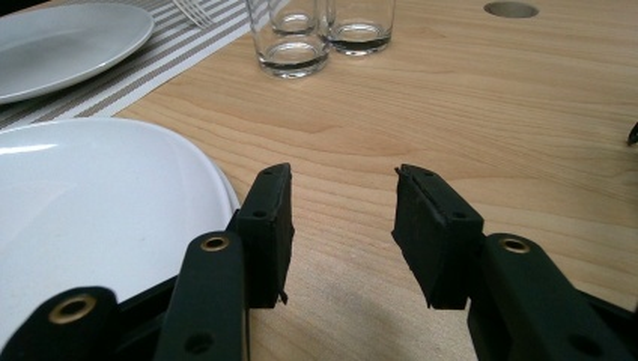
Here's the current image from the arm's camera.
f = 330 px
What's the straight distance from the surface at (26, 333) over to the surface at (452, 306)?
80 mm
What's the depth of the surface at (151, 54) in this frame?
294 mm
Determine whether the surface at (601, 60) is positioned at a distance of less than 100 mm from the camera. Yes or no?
no
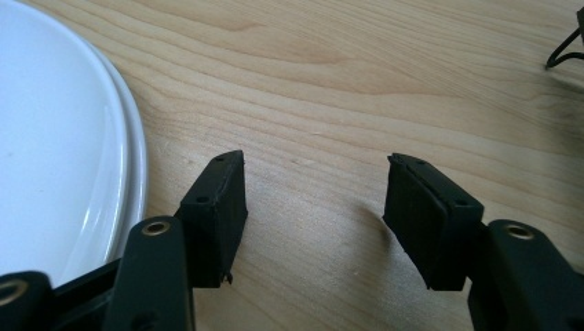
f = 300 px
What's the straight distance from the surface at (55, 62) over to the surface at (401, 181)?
134 mm
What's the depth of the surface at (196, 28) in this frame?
156 mm
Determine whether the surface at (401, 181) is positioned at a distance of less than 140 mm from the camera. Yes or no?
yes
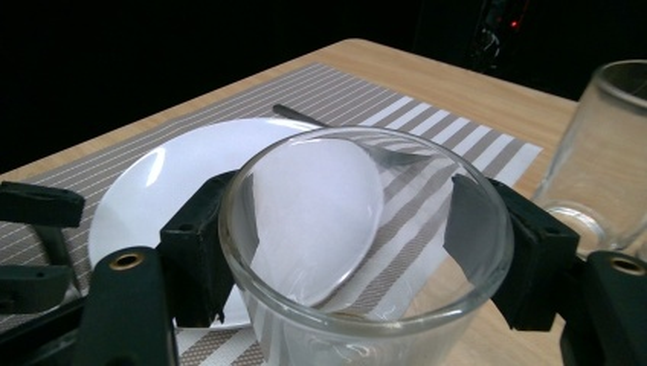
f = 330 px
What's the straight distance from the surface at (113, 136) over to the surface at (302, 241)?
294 mm
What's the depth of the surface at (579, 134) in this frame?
176 mm
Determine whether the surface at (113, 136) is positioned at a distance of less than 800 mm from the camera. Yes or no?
yes
